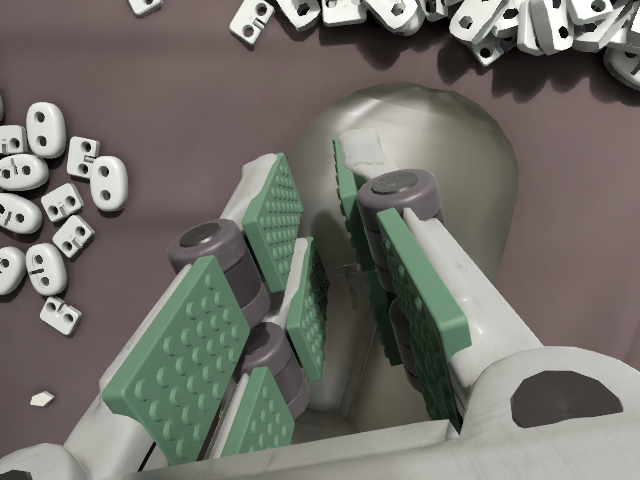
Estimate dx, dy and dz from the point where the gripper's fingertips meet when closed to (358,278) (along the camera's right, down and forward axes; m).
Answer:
(0.012, 0.014, 0.040)

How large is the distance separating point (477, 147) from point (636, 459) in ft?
0.439

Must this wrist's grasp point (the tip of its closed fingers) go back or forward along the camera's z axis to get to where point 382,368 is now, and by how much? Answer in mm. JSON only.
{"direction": "forward", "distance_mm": 37}

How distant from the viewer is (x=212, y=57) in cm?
17.1

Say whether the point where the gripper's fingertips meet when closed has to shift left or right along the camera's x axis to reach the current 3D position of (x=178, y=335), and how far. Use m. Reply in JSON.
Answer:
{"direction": "left", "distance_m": 0.026}

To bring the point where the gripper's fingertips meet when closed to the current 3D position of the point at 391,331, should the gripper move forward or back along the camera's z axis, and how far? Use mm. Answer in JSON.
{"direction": "back", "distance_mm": 21}

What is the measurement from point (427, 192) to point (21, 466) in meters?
0.070

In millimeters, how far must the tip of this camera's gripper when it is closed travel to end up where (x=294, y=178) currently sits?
36

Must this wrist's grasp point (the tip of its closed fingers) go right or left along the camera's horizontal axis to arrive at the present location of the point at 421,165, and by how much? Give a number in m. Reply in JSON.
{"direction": "right", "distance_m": 0.034}

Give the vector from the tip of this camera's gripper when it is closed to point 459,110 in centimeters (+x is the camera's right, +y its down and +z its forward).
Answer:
(4.6, -4.6, 2.5)

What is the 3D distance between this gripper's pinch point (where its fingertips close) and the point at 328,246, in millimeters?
38

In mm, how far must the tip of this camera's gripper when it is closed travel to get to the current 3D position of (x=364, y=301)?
50

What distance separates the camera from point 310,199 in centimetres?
16.1

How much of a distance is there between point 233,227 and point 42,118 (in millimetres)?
140

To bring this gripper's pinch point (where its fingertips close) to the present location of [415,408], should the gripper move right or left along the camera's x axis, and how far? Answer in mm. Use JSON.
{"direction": "right", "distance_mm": 30}

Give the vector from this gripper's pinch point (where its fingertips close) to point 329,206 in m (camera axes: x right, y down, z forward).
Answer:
(0.000, -0.013, 0.036)

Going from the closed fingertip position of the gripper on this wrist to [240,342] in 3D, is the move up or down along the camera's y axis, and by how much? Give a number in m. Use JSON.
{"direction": "down", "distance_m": 0.020}

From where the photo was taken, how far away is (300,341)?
0.363 feet

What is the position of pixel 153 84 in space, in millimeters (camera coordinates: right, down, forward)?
(-66, -62, 176)

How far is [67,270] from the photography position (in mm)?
190
